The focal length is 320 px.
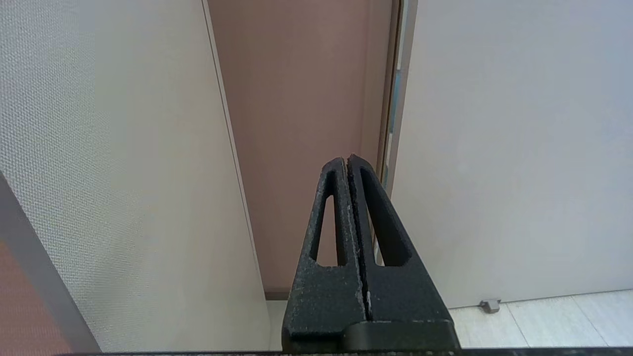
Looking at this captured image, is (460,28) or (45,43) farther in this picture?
(460,28)

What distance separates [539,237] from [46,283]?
33.70 inches

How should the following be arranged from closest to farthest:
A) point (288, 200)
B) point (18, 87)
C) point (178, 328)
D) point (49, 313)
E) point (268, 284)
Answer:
point (18, 87) → point (49, 313) → point (178, 328) → point (288, 200) → point (268, 284)

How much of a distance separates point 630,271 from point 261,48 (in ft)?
3.461

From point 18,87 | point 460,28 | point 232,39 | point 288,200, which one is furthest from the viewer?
point 288,200

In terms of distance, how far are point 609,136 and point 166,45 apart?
0.728 metres

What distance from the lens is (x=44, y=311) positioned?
18.2 cm

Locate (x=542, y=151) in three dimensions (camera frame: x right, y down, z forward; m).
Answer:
(0.417, -0.050, 0.589)

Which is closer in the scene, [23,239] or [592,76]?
[23,239]

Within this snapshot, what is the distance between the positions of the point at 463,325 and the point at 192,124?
82.9 centimetres

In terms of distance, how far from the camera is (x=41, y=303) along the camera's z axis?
179mm

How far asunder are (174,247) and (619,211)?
87.9 cm

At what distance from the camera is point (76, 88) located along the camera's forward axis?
0.628 ft

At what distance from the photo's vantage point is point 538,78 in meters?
0.512

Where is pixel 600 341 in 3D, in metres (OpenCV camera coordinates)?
(0.708, 0.410, 0.793)

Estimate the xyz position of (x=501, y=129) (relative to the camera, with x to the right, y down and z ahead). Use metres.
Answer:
(0.325, -0.087, 0.562)

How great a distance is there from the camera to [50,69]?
0.567 ft

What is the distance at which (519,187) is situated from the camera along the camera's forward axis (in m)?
0.636

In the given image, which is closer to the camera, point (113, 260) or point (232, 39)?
point (113, 260)

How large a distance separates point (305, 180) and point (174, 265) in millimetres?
434

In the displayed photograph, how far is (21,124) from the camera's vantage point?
0.155 metres

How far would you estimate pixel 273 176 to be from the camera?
2.368ft

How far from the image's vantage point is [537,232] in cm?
71.2
